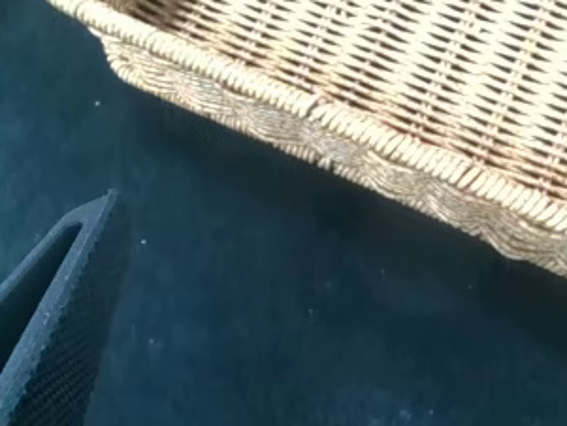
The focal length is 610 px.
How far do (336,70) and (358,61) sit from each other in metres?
0.011

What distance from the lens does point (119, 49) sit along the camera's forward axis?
0.276 m

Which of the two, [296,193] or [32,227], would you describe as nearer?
[296,193]

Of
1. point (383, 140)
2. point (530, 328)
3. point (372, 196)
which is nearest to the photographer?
point (383, 140)

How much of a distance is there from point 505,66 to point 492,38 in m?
0.015

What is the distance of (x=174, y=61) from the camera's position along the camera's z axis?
0.729ft

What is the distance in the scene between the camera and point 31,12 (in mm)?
323

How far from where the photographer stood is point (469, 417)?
9.16 inches

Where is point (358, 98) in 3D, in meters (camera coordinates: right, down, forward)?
(0.033, -0.050, 0.271)

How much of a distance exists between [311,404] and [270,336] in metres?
0.033

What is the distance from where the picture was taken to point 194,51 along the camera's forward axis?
0.218 meters

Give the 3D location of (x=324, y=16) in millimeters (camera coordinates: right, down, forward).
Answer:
(19, -90, 285)

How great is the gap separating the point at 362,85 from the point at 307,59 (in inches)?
1.11

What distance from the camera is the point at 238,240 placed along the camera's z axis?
0.888 feet

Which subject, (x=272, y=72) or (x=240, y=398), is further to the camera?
(x=272, y=72)

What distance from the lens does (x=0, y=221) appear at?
296mm

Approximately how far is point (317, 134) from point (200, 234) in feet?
0.245

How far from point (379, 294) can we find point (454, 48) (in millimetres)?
113

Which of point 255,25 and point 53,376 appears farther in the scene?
point 255,25

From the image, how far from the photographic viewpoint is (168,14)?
299 mm

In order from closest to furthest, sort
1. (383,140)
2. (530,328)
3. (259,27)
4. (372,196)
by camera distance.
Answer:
(383,140), (530,328), (372,196), (259,27)

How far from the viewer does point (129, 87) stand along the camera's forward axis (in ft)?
0.986

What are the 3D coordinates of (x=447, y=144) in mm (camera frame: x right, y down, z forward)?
(70, -29, 258)
